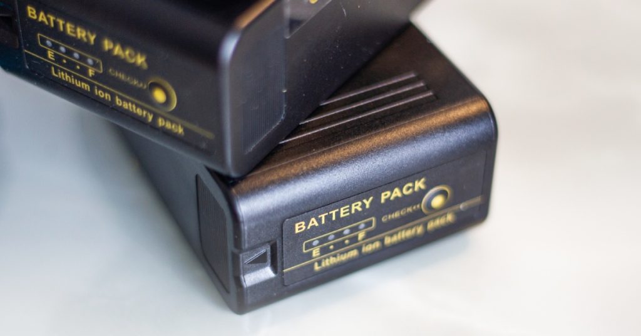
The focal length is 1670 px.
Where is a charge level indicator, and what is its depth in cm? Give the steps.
Location: (341, 236)
Endpoints: (302, 249), (375, 224)
Span in pixels = √((375 - 302)² + (249 - 224)²) = 77 px
Physical span ≈ 1.8 cm
Depth = focal length × physical span / span in pixels = 1670 × 1.8 / 77 = 39.0 cm
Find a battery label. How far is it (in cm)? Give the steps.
Location: (382, 217)
Endpoints: (285, 256), (482, 179)
Span in pixels = √((482 - 285)² + (256 - 179)²) = 212 px
Physical span ≈ 5.0 cm
Depth = focal length × physical span / span in pixels = 1670 × 5.0 / 212 = 39.4 cm
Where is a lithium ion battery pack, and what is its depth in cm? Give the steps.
Location: (342, 181)
Endpoints: (195, 248), (490, 111)
Span in pixels = √((490 - 195)² + (248 - 111)²) = 325 px
Physical span ≈ 7.6 cm
Depth = focal length × physical span / span in pixels = 1670 × 7.6 / 325 = 39.1 cm
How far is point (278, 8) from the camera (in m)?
0.36
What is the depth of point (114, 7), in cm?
36.1
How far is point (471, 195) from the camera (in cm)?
40.5
